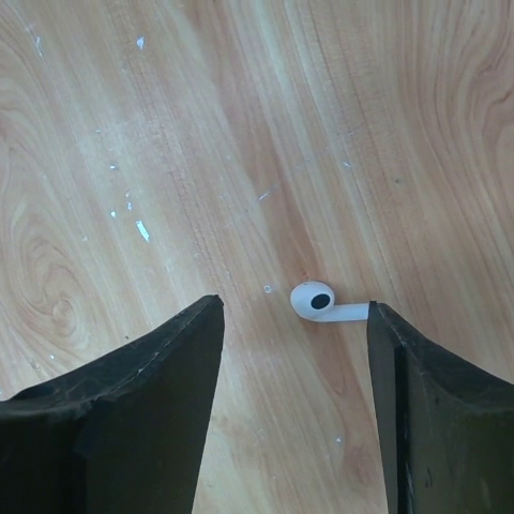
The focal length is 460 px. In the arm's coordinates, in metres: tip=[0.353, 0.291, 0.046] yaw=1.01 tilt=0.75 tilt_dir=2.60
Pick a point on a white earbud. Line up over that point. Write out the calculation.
White earbud: pixel (314, 305)
Spot straight below the gripper: (298, 294)
Error right in the image ≈ 0.005 m
Error up in the image ≈ -0.005 m
Image right, in the arm's axes = (cos(yaw), sin(yaw)) = (cos(1.01), sin(1.01)) = (0.532, 0.847)
Image up, in the arm's axes = (-sin(yaw), cos(yaw)) = (-0.847, 0.532)
Move = error right × image right + error up × image up = 0.005 × (0.532, 0.847) + (-0.005) × (-0.847, 0.532) = (0.007, 0.002) m
Goal = tip + move = (0.353, 0.291) + (0.007, 0.002) = (0.360, 0.293) m
Length of the move = √(0.007² + 0.002²) = 0.007 m
Lined up before moving (within 0.02 m)? 0.007 < 0.02, so yes
